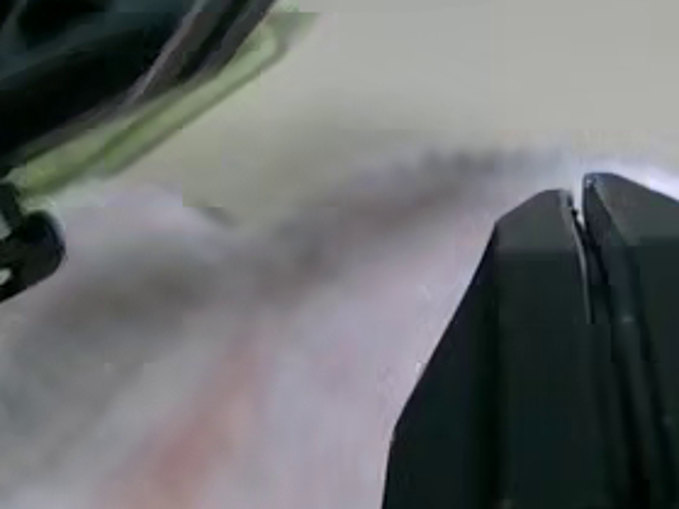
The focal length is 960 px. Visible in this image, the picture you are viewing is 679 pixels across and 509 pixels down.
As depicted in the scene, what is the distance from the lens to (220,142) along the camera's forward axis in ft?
1.243

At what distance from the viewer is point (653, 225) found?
7.9 cm

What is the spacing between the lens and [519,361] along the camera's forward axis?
0.066 metres

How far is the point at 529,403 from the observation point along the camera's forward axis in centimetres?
6.4

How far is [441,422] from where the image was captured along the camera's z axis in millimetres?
67

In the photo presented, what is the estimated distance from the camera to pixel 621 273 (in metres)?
0.074

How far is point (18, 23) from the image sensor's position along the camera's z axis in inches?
3.84

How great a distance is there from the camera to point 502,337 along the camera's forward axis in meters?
0.069
